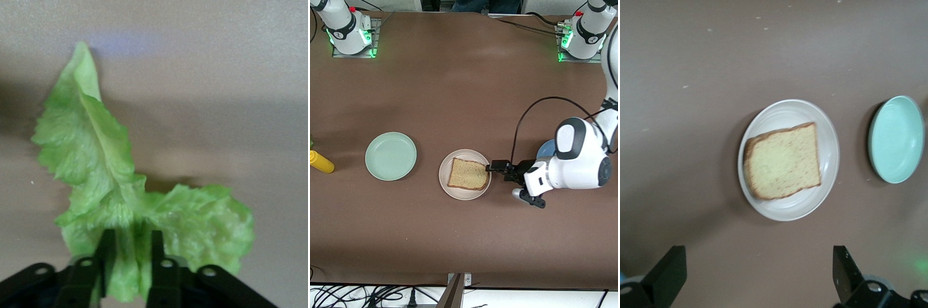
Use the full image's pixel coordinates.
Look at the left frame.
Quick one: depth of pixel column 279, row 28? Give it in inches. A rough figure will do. About 5 inches.
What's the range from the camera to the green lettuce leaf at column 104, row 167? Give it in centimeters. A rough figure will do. It's 13 centimeters away.
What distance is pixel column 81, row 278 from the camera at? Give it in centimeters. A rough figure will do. About 11 centimeters from the camera.
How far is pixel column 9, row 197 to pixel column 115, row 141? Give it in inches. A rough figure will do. ~3 inches
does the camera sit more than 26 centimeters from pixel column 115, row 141 no
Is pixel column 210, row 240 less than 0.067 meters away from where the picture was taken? no
